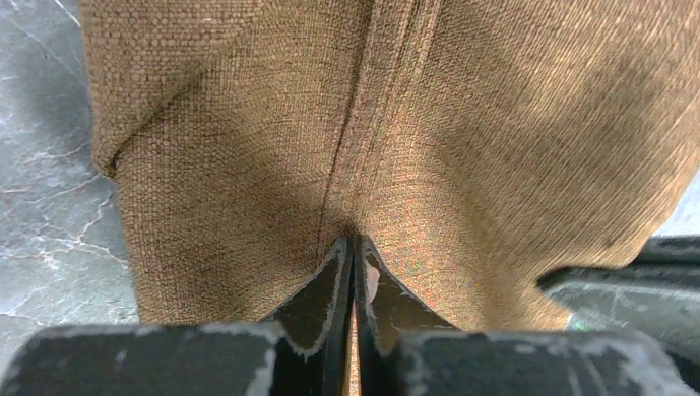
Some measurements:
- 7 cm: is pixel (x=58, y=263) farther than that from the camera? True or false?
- True.
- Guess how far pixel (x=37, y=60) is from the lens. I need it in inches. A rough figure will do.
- It's about 4 in away.
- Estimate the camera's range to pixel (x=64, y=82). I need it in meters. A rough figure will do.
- It's 0.09 m away.
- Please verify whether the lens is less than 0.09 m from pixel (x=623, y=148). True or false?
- False.
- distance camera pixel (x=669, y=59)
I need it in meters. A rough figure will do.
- Depth: 0.10 m.
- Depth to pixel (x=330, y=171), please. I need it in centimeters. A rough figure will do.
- It's roughly 13 cm from the lens.
